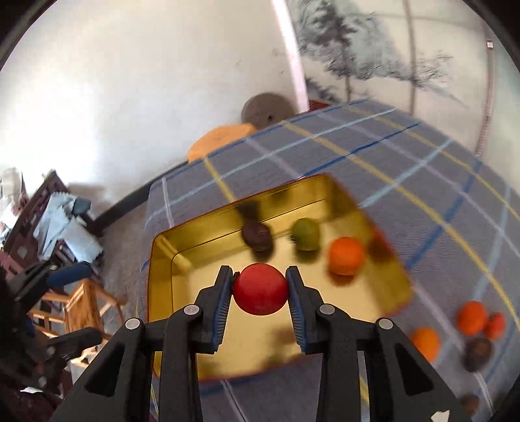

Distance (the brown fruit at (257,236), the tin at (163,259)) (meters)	0.123
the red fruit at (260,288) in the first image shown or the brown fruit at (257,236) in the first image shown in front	red fruit
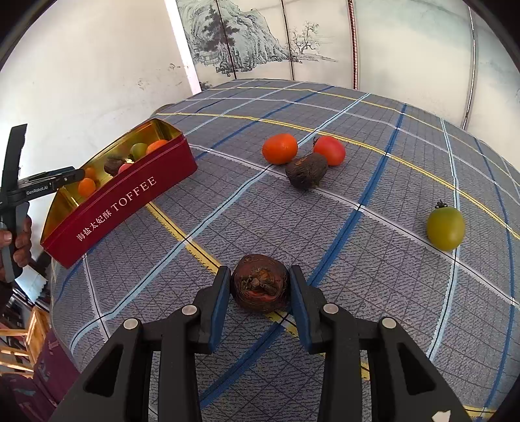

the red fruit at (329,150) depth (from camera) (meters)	0.180
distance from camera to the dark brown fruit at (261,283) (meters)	0.107
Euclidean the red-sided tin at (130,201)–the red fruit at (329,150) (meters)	0.219
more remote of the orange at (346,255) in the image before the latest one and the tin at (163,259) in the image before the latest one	tin
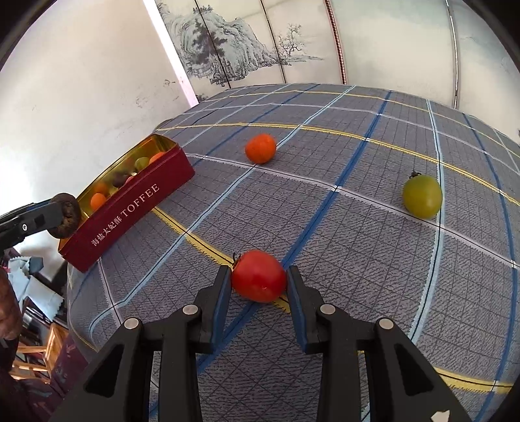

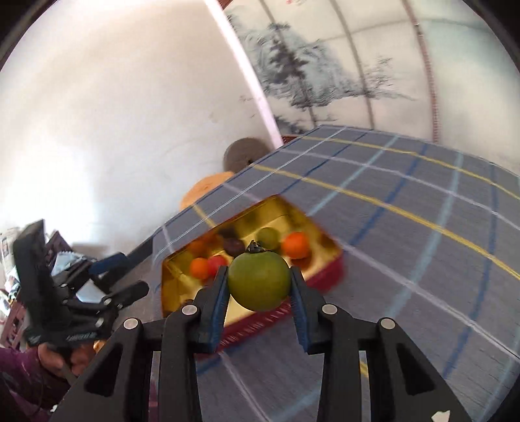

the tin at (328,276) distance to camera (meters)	0.201
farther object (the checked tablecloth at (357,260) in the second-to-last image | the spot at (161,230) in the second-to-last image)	spot at (161,230) in the second-to-last image
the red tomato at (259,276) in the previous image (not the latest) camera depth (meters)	0.107
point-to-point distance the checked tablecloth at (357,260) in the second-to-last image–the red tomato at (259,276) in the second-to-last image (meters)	0.070
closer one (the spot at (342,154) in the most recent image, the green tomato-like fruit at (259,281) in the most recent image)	green tomato-like fruit at (259,281) in the most recent image
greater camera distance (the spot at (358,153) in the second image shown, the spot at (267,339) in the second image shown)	spot at (358,153) in the second image shown
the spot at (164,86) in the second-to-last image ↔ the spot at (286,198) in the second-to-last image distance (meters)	1.906
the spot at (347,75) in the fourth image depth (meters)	0.845
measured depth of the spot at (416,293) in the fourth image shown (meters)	0.165
